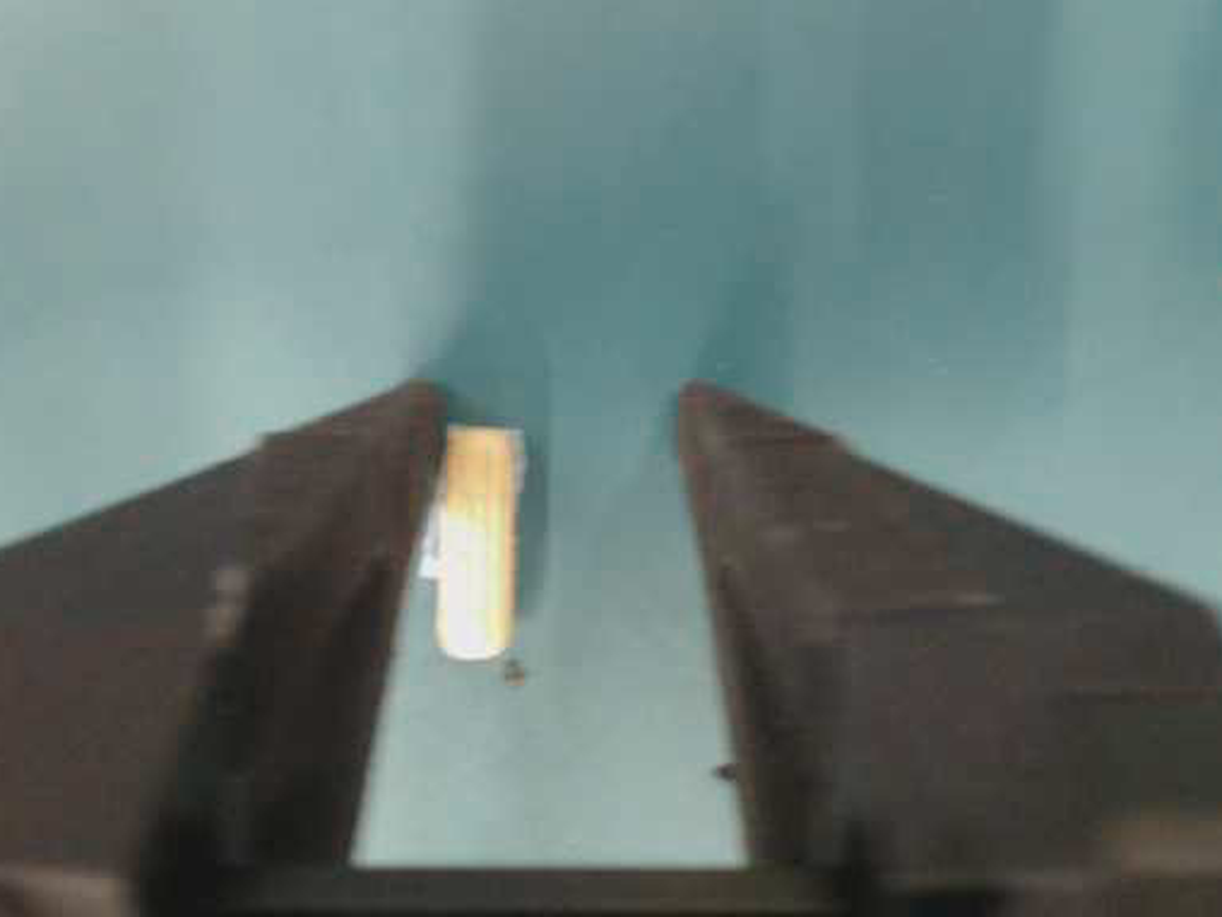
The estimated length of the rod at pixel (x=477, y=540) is 2 centimeters.
